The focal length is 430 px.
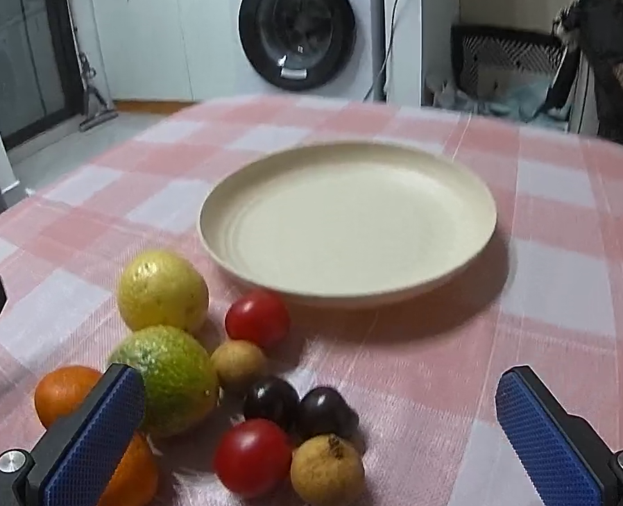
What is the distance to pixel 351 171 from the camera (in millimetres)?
348

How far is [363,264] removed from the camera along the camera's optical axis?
9.99 inches

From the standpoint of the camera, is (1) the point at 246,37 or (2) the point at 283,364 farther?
(1) the point at 246,37

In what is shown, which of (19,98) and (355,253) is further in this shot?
(19,98)

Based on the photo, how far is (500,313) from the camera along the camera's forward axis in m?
0.21

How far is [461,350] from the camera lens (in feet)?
0.65

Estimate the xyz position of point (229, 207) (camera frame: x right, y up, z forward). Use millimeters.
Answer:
(-60, 34, 309)

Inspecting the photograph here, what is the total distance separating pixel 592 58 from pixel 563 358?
91.3cm

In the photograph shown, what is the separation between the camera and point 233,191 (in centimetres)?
31.6

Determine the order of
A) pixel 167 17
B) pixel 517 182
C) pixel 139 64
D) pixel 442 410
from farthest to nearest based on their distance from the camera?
1. pixel 139 64
2. pixel 167 17
3. pixel 517 182
4. pixel 442 410

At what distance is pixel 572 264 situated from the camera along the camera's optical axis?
239 mm

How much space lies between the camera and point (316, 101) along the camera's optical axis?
0.55 meters

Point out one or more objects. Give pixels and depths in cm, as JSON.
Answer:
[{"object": "cream plate", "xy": [348, 218], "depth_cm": 29.5}, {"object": "yellow lemon", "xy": [163, 292], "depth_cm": 19.0}, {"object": "green-yellow citrus", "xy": [173, 379], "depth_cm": 14.7}]

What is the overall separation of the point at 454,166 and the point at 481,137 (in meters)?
0.15

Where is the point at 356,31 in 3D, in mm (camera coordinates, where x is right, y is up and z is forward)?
(140, 710, 1232)

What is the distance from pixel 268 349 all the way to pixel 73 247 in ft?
0.67

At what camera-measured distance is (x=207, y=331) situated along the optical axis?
22.3 cm

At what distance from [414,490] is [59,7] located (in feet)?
8.68
